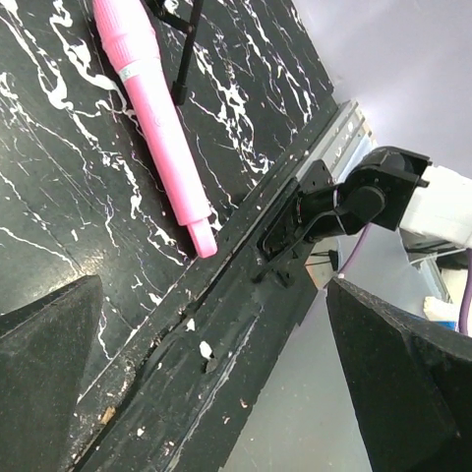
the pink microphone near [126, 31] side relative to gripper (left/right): left
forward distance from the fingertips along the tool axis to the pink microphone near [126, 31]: 24.0 cm
